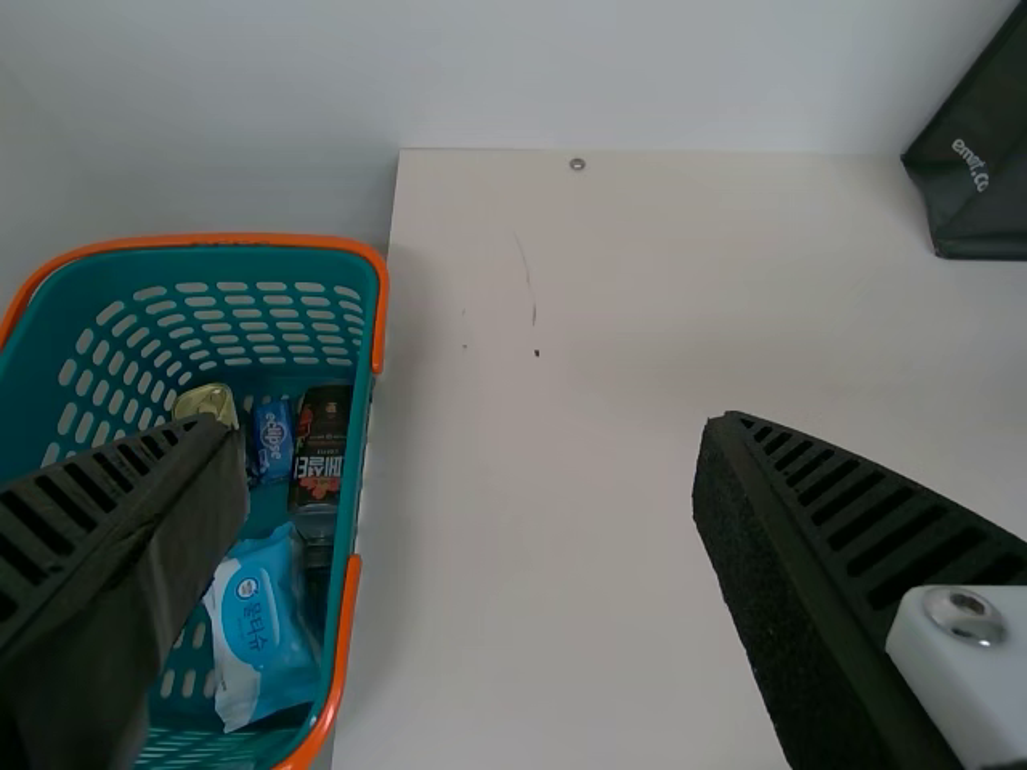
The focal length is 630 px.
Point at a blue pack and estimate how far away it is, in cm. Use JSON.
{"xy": [265, 664], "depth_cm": 47.4}
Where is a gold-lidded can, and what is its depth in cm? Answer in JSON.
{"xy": [209, 400], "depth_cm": 58.4}
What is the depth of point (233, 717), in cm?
47.1
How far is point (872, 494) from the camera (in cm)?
8.5
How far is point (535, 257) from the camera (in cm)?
54.8
